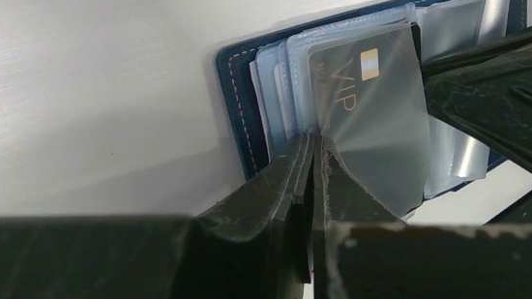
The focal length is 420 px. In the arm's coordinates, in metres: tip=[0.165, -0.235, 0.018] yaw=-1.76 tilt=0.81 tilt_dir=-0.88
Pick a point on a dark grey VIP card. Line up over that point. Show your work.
Dark grey VIP card: pixel (366, 75)
Going straight down, the gripper lands at: (295, 130)
Error right in the picture ≈ 0.024 m
Error up in the picture ≈ 0.021 m
Picture right, in the arm's axes = (cos(yaw), sin(yaw)) = (cos(-1.76), sin(-1.76)) = (-0.188, -0.982)
Picture up, in the arm's axes = (-sin(yaw), cos(yaw)) = (0.982, -0.188)
Move = error right × picture right + error up × picture up = 0.024 × (-0.188, -0.982) + 0.021 × (0.982, -0.188) = (0.016, -0.028) m
Goal = tip + move = (0.165, -0.235) + (0.016, -0.028) = (0.181, -0.263) m
Length of the move = √(0.016² + (-0.028)²) = 0.032 m
Lined up to begin with (within 0.02 m)? 0.032 ≥ 0.02, so no
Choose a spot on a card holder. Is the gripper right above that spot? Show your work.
Card holder: pixel (238, 54)
Going straight down, the gripper lands at: (295, 130)
Error right in the picture ≈ -0.022 m
Error up in the picture ≈ 0.032 m
Picture right, in the arm's axes = (cos(yaw), sin(yaw)) = (cos(-1.76), sin(-1.76)) = (-0.188, -0.982)
Picture up, in the arm's axes = (-sin(yaw), cos(yaw)) = (0.982, -0.188)
Move = error right × picture right + error up × picture up = -0.022 × (-0.188, -0.982) + 0.032 × (0.982, -0.188) = (0.036, 0.016) m
Goal = tip + move = (0.165, -0.235) + (0.036, 0.016) = (0.201, -0.219) m
Length of the move = √(0.036² + 0.016²) = 0.039 m
Lined up (within 0.02 m)? 0.039 ≥ 0.02, so no
